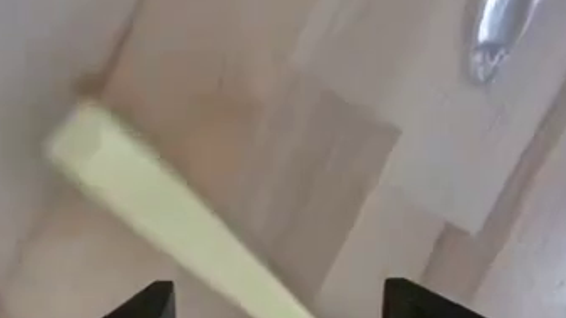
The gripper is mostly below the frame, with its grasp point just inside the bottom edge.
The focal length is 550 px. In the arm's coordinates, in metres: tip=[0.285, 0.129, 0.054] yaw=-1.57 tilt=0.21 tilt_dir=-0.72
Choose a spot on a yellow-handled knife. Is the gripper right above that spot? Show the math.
Yellow-handled knife: pixel (192, 236)
Spot straight below the gripper: (245, 234)
Gap right in the picture ≈ -0.016 m
Gap up in the picture ≈ 0.000 m
Picture right, in the arm's axes = (cos(yaw), sin(yaw)) = (cos(-1.57), sin(-1.57)) = (0.001, -1.000)
Picture up, in the arm's axes = (-sin(yaw), cos(yaw)) = (1.000, 0.001)
Move = gap right × picture right + gap up × picture up = -0.016 × (0.001, -1.000) + 0.000 × (1.000, 0.001) = (0.000, 0.016) m
Goal = tip + move = (0.285, 0.129) + (0.000, 0.016) = (0.285, 0.145) m
Distance to move = √(0.000² + 0.016²) = 0.016 m
Lined up (within 0.02 m)? 0.016 < 0.02, so yes
